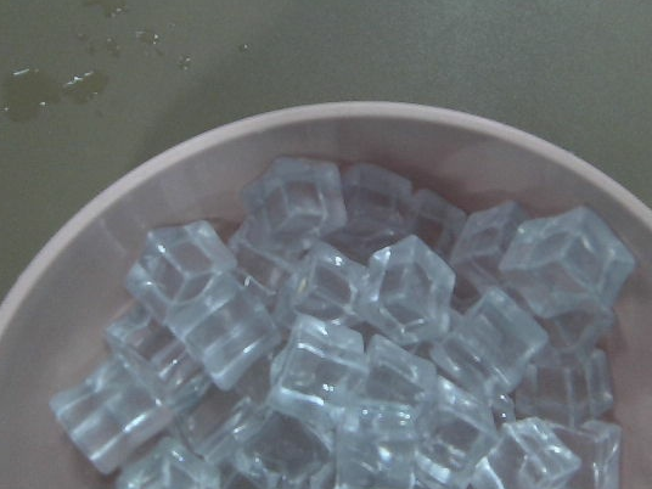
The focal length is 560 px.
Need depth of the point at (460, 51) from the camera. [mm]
Around 225 mm.
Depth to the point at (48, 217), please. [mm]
Approximately 232 mm.
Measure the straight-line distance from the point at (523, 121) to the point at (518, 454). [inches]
Roughly 5.0 in in a straight line.
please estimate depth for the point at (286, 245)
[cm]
Roughly 17.1 cm.
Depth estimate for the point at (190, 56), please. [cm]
About 22.7 cm.
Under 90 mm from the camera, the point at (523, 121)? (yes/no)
no
